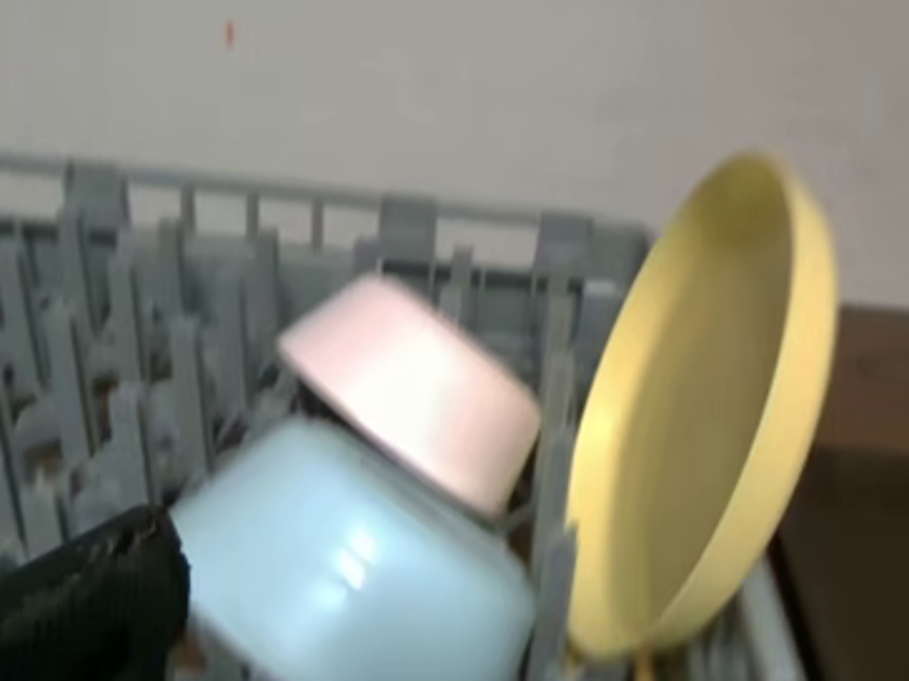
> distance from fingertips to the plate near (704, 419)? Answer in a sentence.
That's about 9.2 inches.
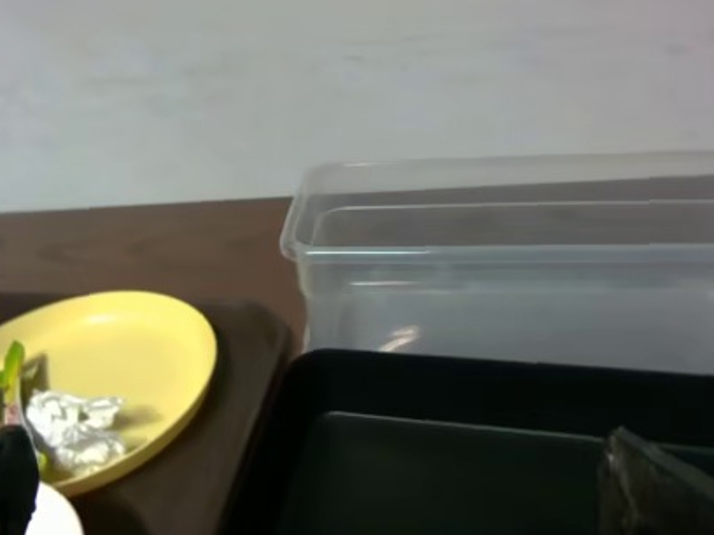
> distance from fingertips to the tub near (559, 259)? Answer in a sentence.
That's about 9.5 inches.
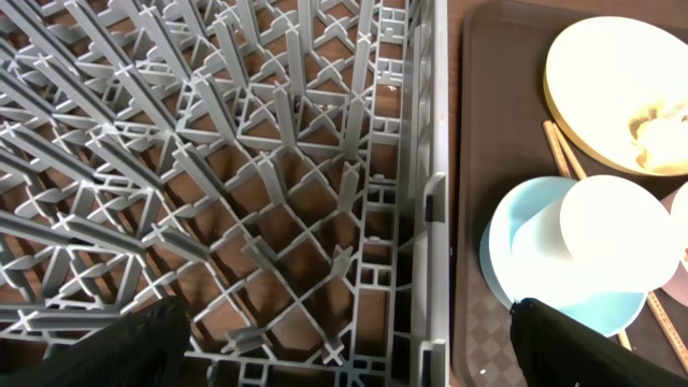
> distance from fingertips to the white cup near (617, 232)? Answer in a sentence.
That's about 8.1 inches.
